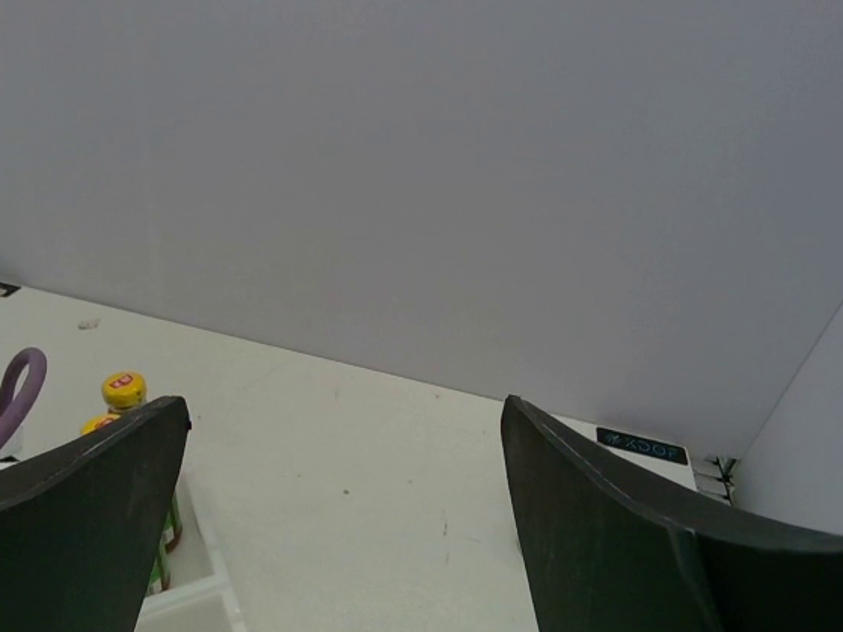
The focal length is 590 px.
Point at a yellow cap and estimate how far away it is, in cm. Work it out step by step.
Location: (122, 389)
Edges: (101, 390), (145, 390)
Apparent size = 145 − 101 = 44 px
Physical size ≈ 3.3 cm
Distance = focal length × physical size / apparent size = 590 × 3.3 / 44 = 44.2 cm
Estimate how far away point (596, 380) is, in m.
0.741
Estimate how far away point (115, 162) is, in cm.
75.4
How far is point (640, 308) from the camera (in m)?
0.675
